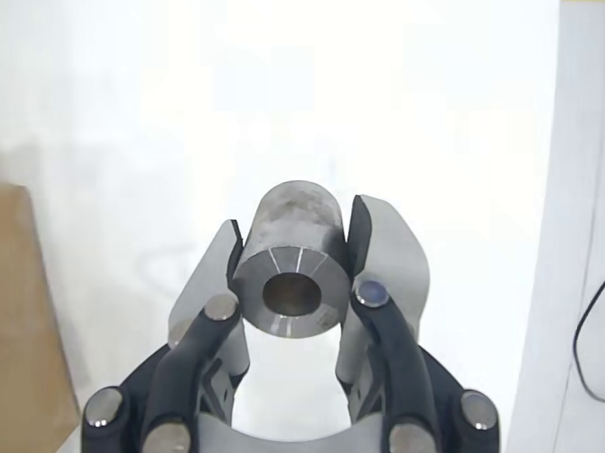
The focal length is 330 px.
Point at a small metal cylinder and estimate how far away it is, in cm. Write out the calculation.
Location: (291, 284)
Edges: (240, 259), (347, 259)
Apparent span = 347 - 240 = 107 px
Actual span ≈ 3.1 cm
Distance from the camera = focal length · actual span / apparent span = 330 · 3.1 / 107 = 9.6 cm
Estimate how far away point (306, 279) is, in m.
0.096
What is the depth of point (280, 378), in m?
0.285
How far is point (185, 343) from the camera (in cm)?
7.8
